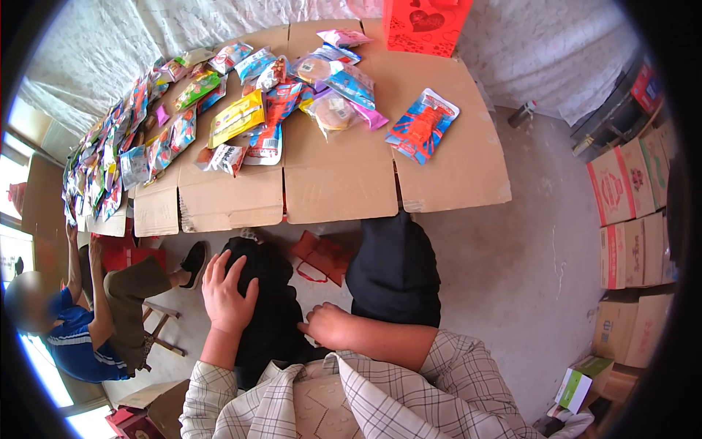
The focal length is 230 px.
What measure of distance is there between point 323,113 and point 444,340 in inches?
19.23

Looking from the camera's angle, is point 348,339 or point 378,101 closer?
point 348,339

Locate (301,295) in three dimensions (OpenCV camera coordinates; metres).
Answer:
(-0.159, 0.341, 0.850)

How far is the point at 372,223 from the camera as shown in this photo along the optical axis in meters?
0.45

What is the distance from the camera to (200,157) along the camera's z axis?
1.374ft

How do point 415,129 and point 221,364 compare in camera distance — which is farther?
point 415,129

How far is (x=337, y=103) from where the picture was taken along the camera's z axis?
17.45 inches

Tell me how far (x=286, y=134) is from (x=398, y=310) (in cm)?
40.4

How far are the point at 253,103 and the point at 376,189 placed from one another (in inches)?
12.96

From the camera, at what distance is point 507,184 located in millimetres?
414

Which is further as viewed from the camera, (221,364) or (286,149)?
(286,149)

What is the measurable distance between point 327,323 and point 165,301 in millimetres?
1086

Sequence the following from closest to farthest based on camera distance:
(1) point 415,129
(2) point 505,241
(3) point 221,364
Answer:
1. (3) point 221,364
2. (1) point 415,129
3. (2) point 505,241

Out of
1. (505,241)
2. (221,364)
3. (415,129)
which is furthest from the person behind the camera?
(505,241)

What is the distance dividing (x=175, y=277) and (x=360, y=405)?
0.92 metres

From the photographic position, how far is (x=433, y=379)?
0.29 meters

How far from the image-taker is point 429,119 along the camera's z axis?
438 mm

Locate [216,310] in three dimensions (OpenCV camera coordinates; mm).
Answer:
(-227, 182, 334)

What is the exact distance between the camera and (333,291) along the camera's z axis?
0.84 m

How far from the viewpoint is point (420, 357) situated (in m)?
0.30

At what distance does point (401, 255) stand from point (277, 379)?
0.907ft

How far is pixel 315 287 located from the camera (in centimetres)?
85.0

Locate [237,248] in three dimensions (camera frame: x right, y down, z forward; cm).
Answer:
(-22.0, 8.1, 43.7)
